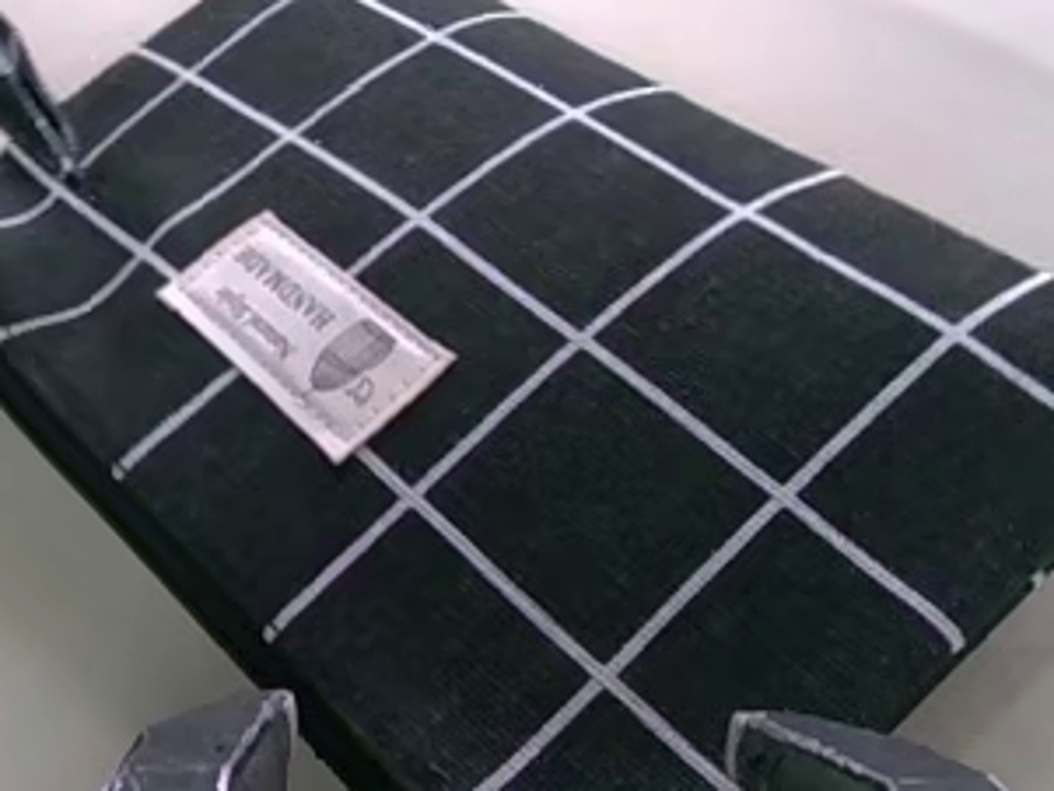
- the white label width, estimated: 0.025 meters
- viewer distance to the white label: 0.237 meters
